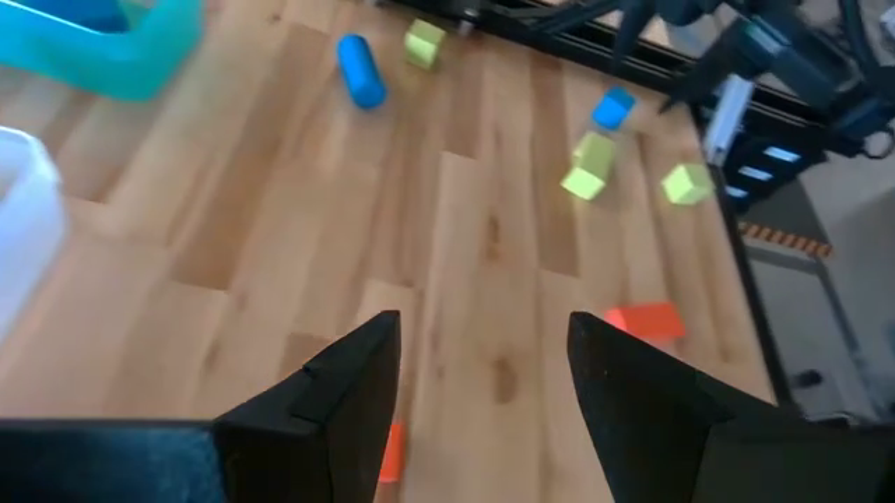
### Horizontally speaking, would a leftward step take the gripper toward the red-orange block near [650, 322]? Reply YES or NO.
NO

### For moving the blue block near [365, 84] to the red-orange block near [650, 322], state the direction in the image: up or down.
down

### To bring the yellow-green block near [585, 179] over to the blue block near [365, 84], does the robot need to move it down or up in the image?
up

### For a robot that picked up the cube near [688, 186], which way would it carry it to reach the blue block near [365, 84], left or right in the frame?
left

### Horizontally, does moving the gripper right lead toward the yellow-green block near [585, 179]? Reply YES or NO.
YES

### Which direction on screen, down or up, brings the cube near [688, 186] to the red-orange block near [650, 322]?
down

